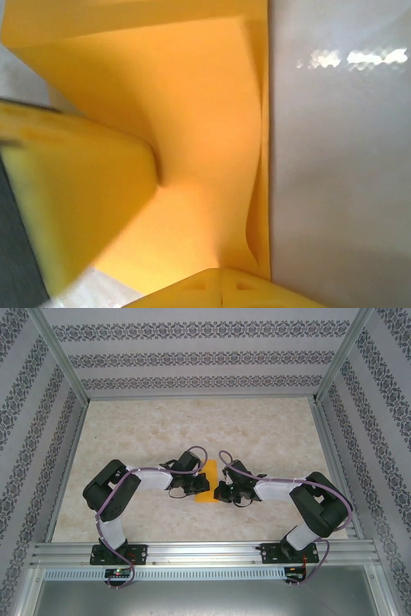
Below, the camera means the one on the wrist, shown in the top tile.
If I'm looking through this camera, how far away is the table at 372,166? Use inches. Around 2.3 inches
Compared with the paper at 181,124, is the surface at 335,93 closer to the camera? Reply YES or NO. YES
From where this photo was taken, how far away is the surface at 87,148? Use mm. Around 73 millimetres
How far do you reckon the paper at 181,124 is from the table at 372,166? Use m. Around 0.047 metres
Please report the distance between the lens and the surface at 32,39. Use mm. Around 107 millimetres
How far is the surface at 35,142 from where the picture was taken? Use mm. Around 64 millimetres
